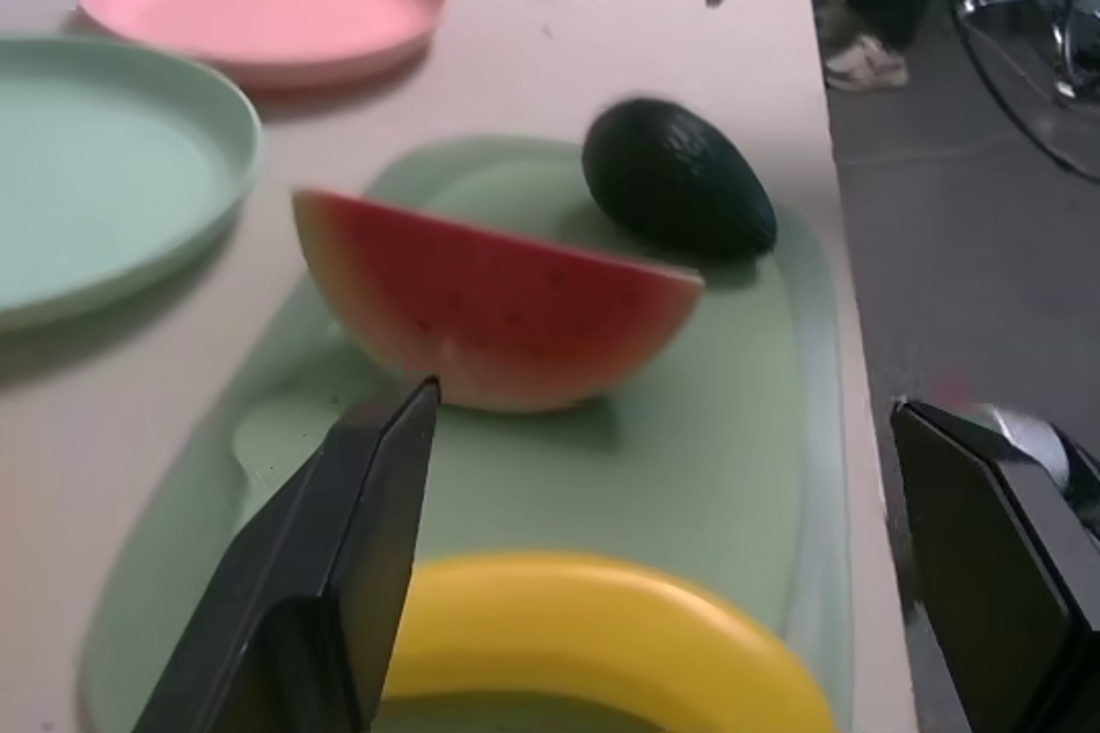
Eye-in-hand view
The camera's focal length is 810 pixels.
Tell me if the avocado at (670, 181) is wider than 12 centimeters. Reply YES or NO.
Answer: NO
